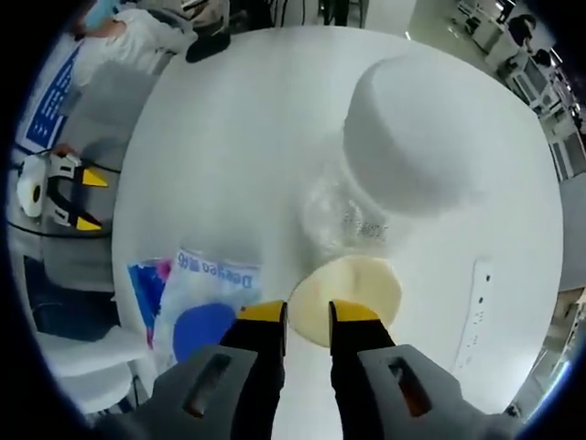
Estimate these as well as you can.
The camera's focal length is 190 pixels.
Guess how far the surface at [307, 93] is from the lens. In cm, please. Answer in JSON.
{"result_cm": 22.3}
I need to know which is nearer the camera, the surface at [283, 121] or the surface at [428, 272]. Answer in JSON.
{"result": "surface at [428, 272]"}
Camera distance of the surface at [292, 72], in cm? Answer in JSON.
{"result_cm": 23.1}
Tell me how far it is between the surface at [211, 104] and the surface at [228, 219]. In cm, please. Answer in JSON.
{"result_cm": 18.1}
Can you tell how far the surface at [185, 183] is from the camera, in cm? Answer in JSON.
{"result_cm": 21.3}
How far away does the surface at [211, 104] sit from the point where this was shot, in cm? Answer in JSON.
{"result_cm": 23.1}
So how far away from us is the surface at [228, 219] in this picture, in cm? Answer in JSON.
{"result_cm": 20.3}
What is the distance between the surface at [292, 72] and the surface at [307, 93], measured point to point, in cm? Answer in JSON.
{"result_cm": 5.4}
